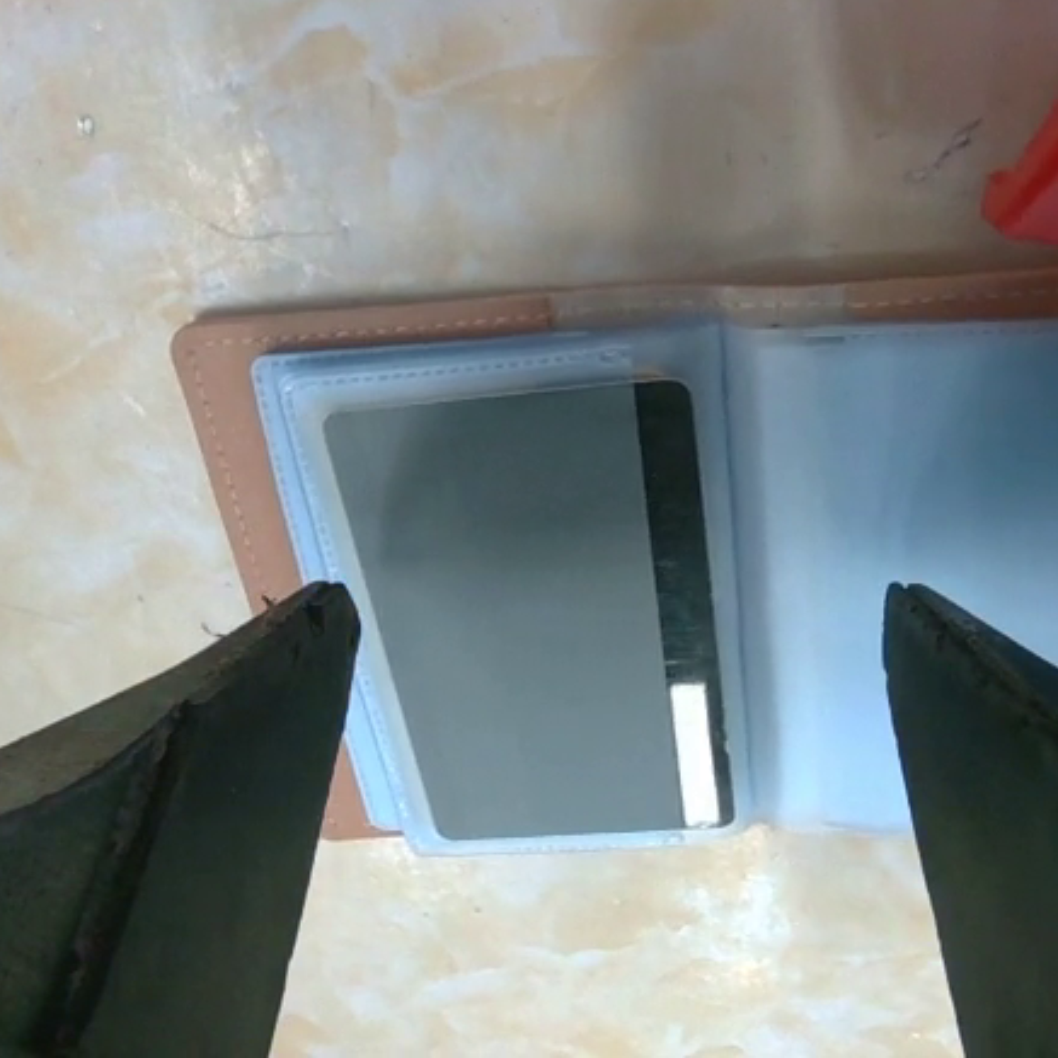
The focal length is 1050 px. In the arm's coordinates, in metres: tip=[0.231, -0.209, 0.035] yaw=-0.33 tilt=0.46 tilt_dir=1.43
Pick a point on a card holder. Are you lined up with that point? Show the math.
Card holder: pixel (972, 458)
Where the gripper would land: (628, 544)
Offset right in the image ≈ 0.052 m
Offset up in the image ≈ 0.016 m
Image right, in the arm's axes = (cos(yaw), sin(yaw)) = (cos(-0.33), sin(-0.33)) = (0.946, -0.324)
Image up, in the arm's axes = (-sin(yaw), cos(yaw)) = (0.324, 0.946)
Move = offset right × image right + offset up × image up = 0.052 × (0.946, -0.324) + 0.016 × (0.324, 0.946) = (0.054, -0.002) m
Goal = tip + move = (0.231, -0.209) + (0.054, -0.002) = (0.285, -0.211) m
Length of the move = √(0.054² + (-0.002)²) = 0.054 m
Lined up (within 0.02 m)? 0.054 ≥ 0.02, so no
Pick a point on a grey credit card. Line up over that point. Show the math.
Grey credit card: pixel (524, 499)
Where the gripper would land: (628, 544)
Offset right in the image ≈ -0.017 m
Offset up in the image ≈ 0.007 m
Image right, in the arm's axes = (cos(yaw), sin(yaw)) = (cos(-0.33), sin(-0.33)) = (0.946, -0.324)
Image up, in the arm's axes = (-sin(yaw), cos(yaw)) = (0.324, 0.946)
Move = offset right × image right + offset up × image up = -0.017 × (0.946, -0.324) + 0.007 × (0.324, 0.946) = (-0.014, 0.012) m
Goal = tip + move = (0.231, -0.209) + (-0.014, 0.012) = (0.217, -0.197) m
Length of the move = √((-0.014)² + 0.012²) = 0.018 m
Lined up to begin with (within 0.02 m)? 0.018 < 0.02, so yes
